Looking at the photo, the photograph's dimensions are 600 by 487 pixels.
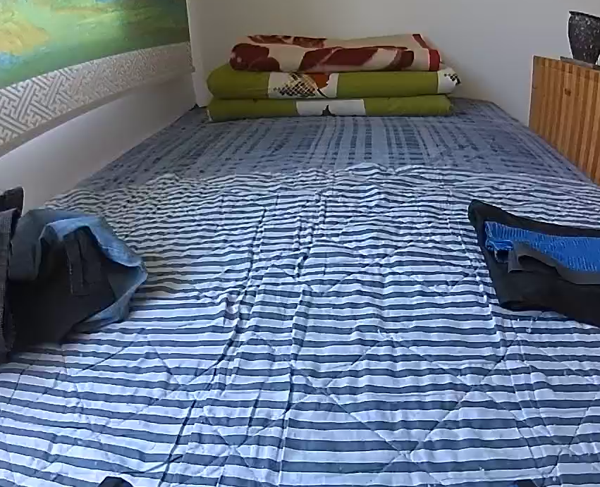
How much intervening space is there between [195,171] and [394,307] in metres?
0.747

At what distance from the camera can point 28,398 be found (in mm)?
389

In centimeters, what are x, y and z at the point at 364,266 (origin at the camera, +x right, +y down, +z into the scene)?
(8.2, 2.9, 54.3)

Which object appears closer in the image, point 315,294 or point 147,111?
point 315,294

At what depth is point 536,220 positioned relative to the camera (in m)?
0.654

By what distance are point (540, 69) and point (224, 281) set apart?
1.339 m

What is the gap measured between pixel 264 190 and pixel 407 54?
91.7 centimetres

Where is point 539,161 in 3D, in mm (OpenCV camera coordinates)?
(616, -250, 1010)

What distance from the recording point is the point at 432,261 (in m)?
0.536

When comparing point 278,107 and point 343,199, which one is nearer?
point 343,199

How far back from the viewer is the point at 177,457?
31.2cm

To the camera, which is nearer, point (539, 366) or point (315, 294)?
point (539, 366)

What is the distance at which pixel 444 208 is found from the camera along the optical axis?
0.692m

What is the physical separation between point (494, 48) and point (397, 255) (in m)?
1.640

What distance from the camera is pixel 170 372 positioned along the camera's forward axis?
405mm

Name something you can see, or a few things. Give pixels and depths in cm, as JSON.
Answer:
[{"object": "striped bed", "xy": [316, 432], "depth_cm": 32.2}]

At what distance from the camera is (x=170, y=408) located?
1.189 feet

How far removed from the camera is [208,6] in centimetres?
178.2
